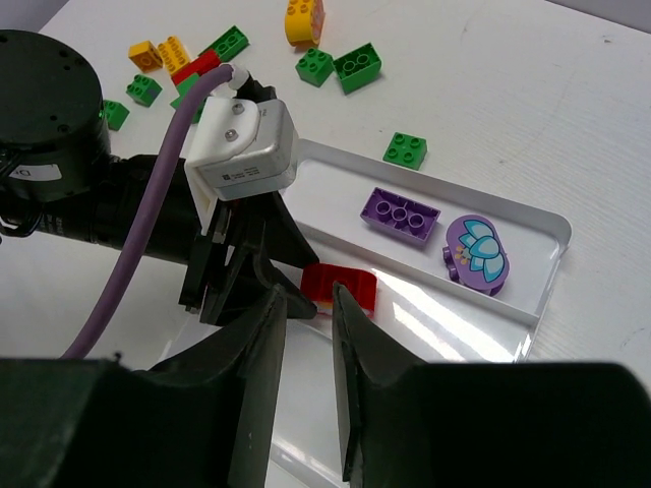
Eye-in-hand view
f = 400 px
How far apart, point to point, are the yellow brick at (303,29) and the purple lego at (390,212)? Write numbers in words.
Twenty-five centimetres.

How far does the purple lego at (390,212) extend at its longest? Write numbers in words.
Six centimetres.

In this picture, how far from the camera is the purple lego at (390,212)? Write numbers in words.
Thirty-six centimetres.

What gripper opening do I need for the purple lego at (390,212)? Write numbers in words.
Four centimetres.

need width of the green brick at (358,68)
Write numbers in words.
Five centimetres.

